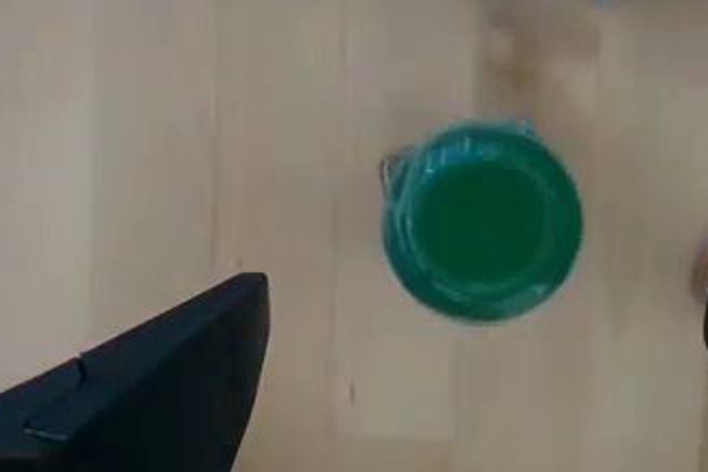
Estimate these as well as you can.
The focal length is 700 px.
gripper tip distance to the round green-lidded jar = 0.044 meters.
